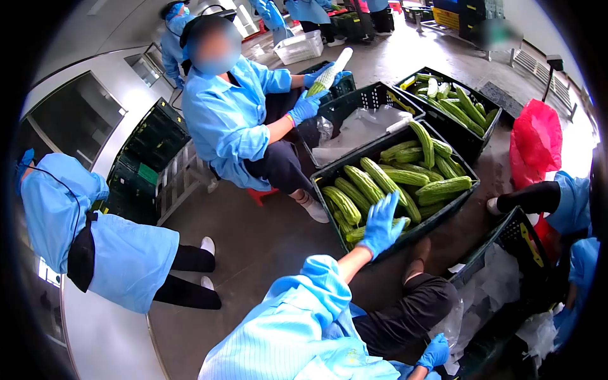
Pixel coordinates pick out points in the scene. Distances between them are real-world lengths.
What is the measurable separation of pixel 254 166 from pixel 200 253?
711 millimetres

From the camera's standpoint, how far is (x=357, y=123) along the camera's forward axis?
112.9 centimetres

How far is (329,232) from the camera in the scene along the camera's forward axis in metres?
1.020

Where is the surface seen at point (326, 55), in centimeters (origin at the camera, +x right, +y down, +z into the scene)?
(22.9, -179.7, 211.3)

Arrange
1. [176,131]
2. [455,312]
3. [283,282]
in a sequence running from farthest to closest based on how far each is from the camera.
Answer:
[176,131]
[455,312]
[283,282]

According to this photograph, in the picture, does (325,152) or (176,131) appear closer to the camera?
(325,152)

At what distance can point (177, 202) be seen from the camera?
1.436 m

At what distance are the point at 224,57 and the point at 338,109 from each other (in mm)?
723

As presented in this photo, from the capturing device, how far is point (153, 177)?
69.99 inches

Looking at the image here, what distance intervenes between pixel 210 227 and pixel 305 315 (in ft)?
4.578

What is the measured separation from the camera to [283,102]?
0.896 meters

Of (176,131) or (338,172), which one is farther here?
(176,131)

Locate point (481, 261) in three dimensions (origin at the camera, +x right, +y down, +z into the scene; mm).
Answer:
(807, 325, 596)

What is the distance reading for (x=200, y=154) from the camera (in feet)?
2.647

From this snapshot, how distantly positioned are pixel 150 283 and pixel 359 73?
221.6cm

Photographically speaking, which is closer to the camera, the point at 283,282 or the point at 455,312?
the point at 283,282

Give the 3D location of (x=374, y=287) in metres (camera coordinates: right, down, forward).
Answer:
(0.261, 0.379, 0.680)

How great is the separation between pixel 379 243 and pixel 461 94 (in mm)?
933

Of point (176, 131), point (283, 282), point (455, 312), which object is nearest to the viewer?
point (283, 282)

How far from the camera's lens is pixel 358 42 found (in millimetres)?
2004

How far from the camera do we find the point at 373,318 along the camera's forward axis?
14.74 inches

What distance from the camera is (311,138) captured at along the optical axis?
1162 mm

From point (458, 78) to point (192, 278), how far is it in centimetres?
269.9
